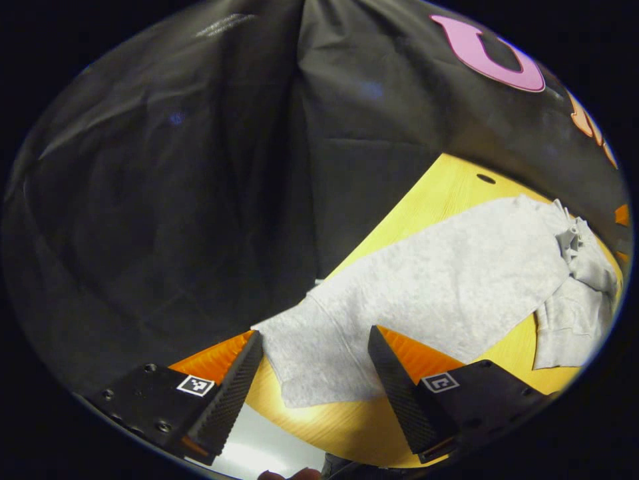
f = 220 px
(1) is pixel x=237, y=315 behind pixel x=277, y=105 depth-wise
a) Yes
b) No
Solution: a
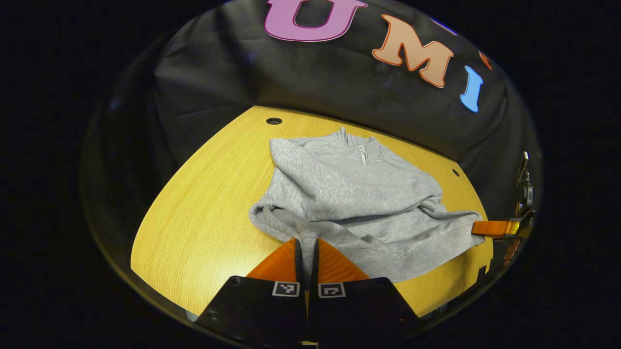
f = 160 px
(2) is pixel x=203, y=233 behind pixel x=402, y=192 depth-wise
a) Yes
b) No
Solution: b
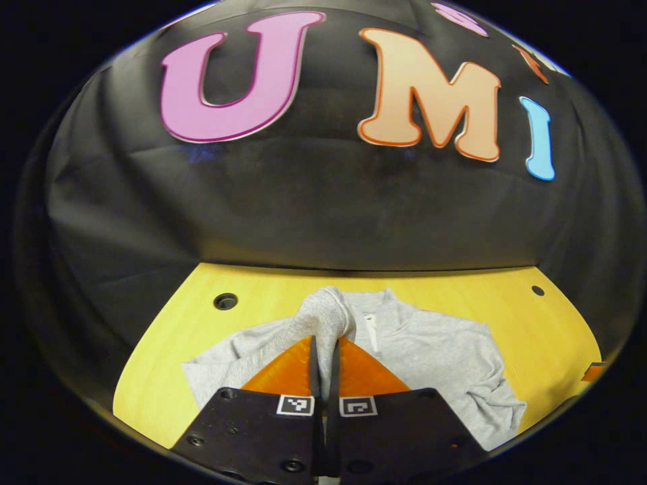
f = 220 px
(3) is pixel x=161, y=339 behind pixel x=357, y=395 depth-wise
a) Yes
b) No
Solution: a
